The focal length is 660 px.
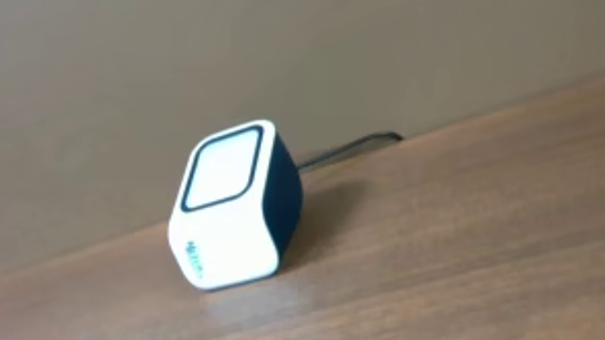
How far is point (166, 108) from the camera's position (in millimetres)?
674

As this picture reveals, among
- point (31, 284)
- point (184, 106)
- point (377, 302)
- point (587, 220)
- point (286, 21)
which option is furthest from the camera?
point (31, 284)

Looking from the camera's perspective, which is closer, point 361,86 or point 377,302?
point 377,302

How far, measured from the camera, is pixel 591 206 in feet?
1.346

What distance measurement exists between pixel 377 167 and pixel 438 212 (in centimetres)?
12.6

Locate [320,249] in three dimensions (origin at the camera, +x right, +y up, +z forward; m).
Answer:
(0.017, -0.063, 0.529)

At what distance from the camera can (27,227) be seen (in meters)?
0.787

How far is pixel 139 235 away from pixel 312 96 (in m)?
0.253

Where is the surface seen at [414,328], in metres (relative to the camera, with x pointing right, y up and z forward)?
(0.069, -0.095, 0.395)

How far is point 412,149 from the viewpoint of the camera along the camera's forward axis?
0.609m

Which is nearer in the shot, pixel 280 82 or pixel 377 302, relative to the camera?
pixel 377 302

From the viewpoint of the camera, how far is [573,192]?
1.421ft

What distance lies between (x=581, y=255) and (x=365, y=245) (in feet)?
0.564

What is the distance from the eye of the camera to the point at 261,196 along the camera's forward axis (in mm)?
518

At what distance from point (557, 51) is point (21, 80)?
0.518 metres

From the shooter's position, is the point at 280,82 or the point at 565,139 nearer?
the point at 565,139

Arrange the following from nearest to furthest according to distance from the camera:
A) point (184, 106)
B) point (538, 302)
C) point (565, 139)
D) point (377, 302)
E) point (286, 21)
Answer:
1. point (538, 302)
2. point (377, 302)
3. point (565, 139)
4. point (286, 21)
5. point (184, 106)

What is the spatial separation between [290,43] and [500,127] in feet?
0.676

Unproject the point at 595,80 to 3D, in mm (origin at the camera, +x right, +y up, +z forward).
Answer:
(262, 80, 559)

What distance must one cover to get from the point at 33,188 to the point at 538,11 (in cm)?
55.7

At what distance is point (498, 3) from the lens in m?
0.555

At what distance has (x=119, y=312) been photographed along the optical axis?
0.601m

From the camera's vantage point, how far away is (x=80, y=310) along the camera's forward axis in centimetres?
64.4
